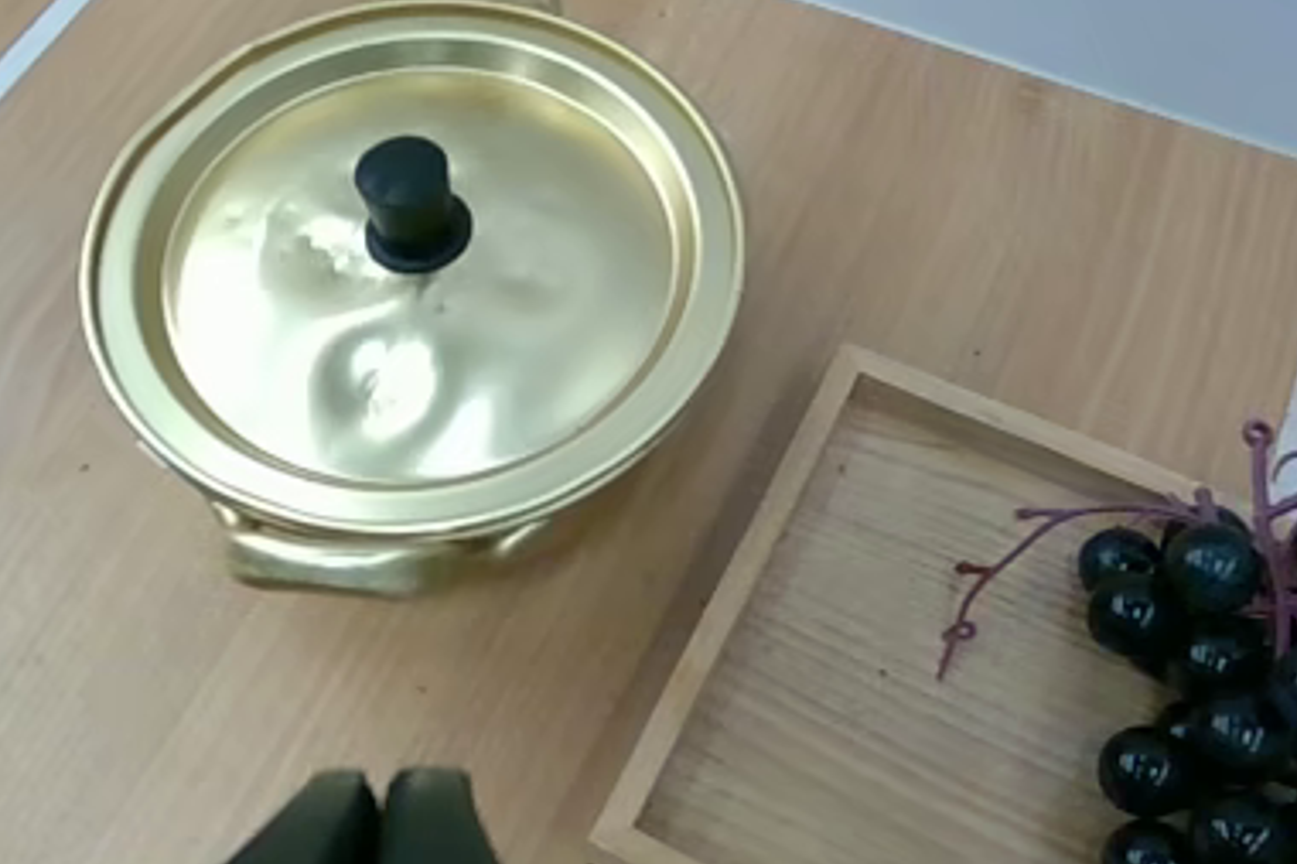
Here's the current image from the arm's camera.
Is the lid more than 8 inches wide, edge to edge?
no

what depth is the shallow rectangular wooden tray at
roughly 12.9 inches

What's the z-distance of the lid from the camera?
roughly 13.0 inches

